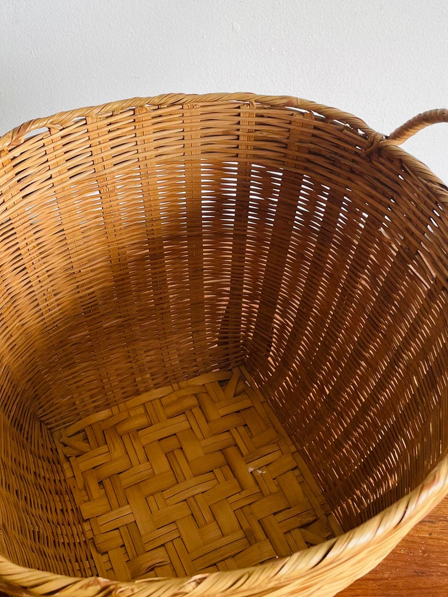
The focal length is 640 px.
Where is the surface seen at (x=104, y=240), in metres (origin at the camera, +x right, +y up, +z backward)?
(-0.13, 0.06, -0.69)

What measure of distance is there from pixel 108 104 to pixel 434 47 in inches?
15.8

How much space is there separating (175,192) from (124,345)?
20cm

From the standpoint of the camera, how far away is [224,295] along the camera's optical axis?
0.80 meters

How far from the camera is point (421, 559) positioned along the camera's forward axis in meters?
0.70

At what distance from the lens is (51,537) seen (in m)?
0.66

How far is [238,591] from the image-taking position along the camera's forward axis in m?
0.39

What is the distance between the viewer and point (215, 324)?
81 cm

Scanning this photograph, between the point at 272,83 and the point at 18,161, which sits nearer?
the point at 18,161

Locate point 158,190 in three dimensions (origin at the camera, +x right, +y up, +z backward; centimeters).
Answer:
(-7, 12, -68)

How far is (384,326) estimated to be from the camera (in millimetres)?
668

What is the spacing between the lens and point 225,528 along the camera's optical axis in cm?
70

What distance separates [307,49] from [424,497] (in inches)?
20.3

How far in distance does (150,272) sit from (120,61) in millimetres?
252

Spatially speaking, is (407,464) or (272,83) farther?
(272,83)

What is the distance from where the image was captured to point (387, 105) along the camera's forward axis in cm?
81

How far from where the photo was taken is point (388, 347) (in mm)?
666

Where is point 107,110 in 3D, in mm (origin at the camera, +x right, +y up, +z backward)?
(-113, 182, -597)

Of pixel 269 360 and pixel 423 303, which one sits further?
pixel 269 360

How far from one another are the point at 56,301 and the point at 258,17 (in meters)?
0.39

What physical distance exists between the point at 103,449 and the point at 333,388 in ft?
0.88
